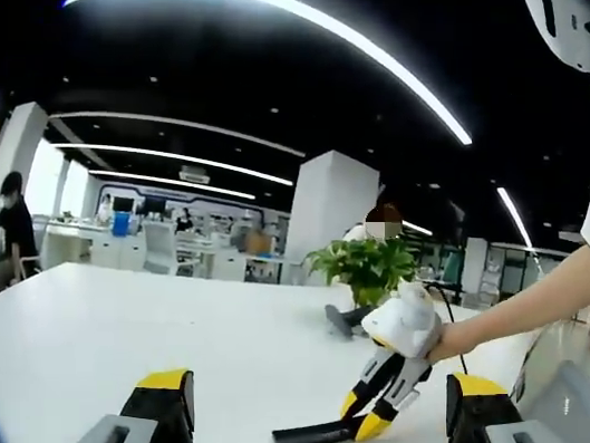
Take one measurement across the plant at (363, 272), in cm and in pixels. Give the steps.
True size ~ 28.6 cm
Edges: (325, 274), (413, 271)
Size in pixels = sqrt((413 - 325)**2 + (274 - 271)**2) = 88 px
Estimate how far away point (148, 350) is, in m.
0.33
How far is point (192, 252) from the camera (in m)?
2.72
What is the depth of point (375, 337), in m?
0.25
